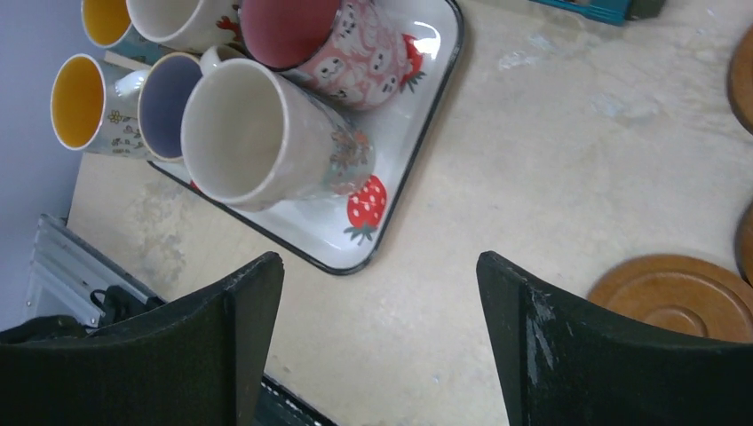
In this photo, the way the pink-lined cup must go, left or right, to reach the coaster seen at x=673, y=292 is right.
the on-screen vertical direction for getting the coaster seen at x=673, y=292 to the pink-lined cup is up
